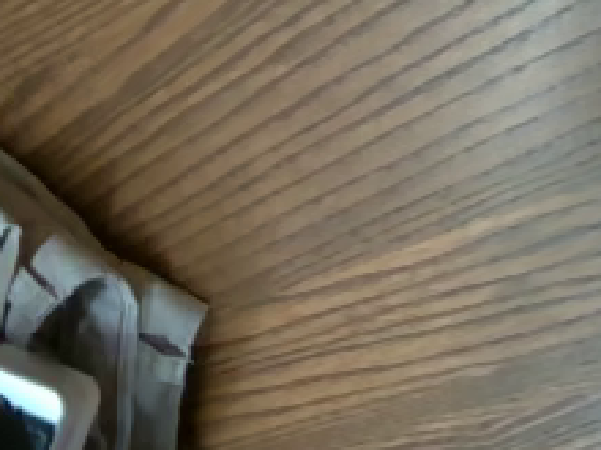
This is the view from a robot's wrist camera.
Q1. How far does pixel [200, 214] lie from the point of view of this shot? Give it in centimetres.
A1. 36.3

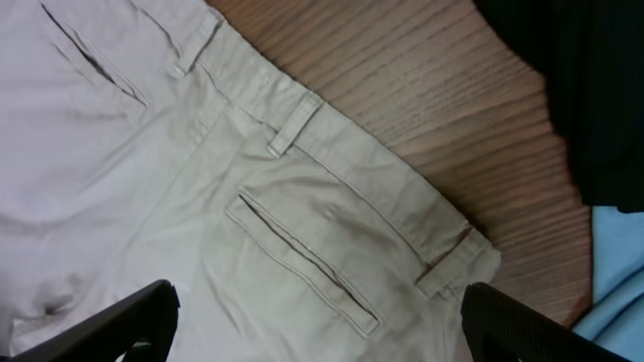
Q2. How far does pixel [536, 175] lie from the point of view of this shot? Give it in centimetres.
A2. 20.4

